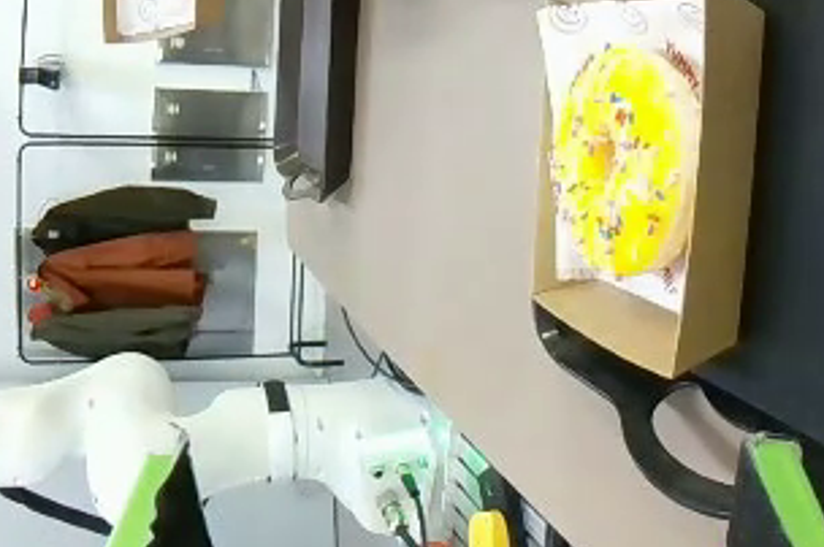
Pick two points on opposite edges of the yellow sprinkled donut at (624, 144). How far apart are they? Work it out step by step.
Actual span ≈ 8.8 cm
Edges: (610, 271), (637, 51)
Apparent span = √((637 - 610)² + (271 - 51)²) = 222 px
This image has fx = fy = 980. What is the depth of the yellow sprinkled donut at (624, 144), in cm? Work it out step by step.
Distance from the camera = focal length × actual span / apparent span = 980 × 8.8 / 222 = 38.8 cm
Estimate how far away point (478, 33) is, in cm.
63.0
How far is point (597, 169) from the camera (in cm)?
39.8
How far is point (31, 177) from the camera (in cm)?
418.7
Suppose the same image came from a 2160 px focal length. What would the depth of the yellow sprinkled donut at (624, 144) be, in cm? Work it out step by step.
Distance from the camera = focal length × actual span / apparent span = 2160 × 8.8 / 222 = 85.6 cm
